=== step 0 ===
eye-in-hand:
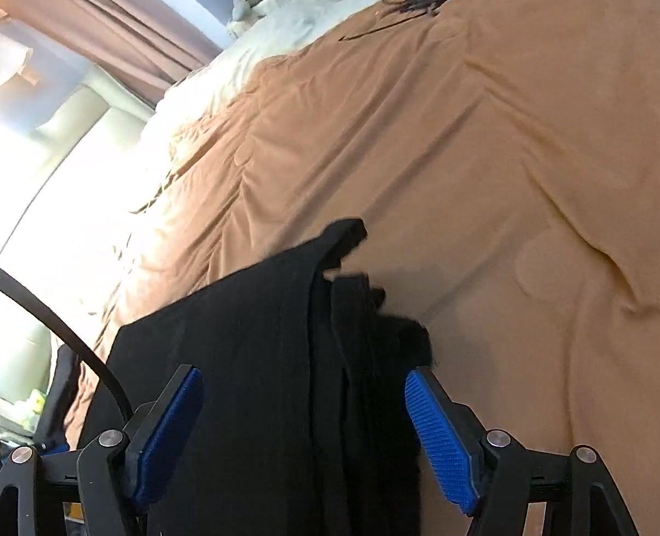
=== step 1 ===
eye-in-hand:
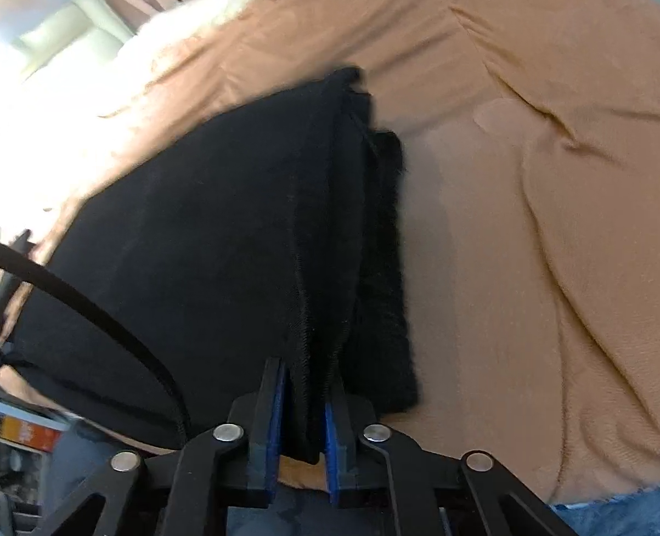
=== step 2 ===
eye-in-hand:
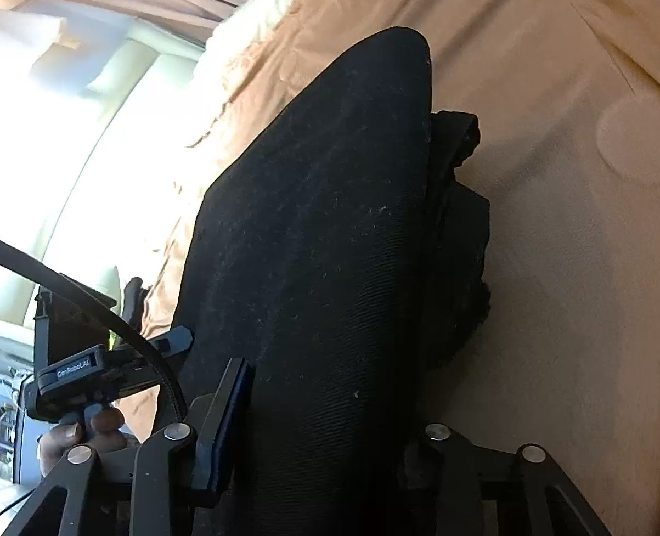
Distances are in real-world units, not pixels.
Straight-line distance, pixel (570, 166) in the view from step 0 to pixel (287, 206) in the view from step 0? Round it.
30 centimetres.

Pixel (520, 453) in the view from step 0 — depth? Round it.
6 centimetres.

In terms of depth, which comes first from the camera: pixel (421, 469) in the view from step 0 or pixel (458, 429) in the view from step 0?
Pixel (458, 429) in the view from step 0.

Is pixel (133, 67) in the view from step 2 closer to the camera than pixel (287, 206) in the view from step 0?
No.

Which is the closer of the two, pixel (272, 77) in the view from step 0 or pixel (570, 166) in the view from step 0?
Pixel (570, 166) in the view from step 0.

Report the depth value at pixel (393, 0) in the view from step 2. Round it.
26 centimetres.

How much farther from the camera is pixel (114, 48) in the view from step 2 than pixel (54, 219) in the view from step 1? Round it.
66 centimetres.

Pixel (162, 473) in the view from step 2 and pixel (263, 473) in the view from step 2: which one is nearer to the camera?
Pixel (162, 473) in the view from step 2.

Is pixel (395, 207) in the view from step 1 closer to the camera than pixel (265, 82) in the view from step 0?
Yes.

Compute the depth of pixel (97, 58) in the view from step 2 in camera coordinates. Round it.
122 centimetres.

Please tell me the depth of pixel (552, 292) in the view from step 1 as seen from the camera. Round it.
14 centimetres.

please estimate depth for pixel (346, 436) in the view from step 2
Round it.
7 centimetres.

